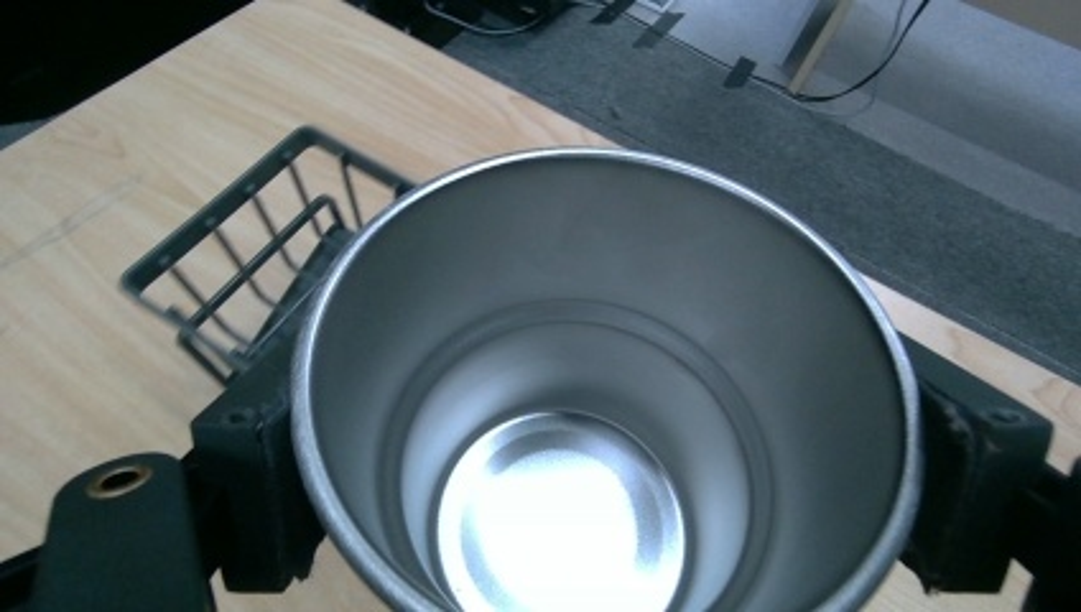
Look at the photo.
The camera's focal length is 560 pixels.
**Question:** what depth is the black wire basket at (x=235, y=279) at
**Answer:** 22.9 centimeters.

